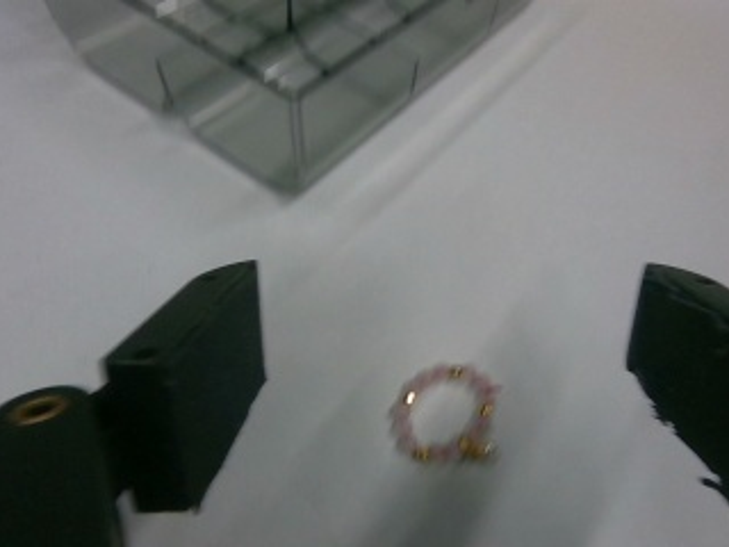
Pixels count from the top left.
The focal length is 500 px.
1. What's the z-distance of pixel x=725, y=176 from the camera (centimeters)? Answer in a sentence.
From the viewpoint of this photo, pixel x=725, y=176 is 18.9 centimeters away.
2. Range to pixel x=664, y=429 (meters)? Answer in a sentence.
The range from the camera to pixel x=664, y=429 is 0.134 meters.
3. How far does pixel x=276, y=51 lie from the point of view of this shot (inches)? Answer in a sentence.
In camera coordinates, pixel x=276, y=51 has a depth of 8.1 inches.
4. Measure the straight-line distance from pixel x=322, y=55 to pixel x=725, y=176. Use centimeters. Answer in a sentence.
From pixel x=322, y=55 to pixel x=725, y=176 it is 17.3 centimeters.
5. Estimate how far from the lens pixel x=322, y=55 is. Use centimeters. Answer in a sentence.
From the viewpoint of this photo, pixel x=322, y=55 is 20.7 centimeters away.
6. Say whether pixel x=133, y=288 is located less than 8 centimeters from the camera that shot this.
no
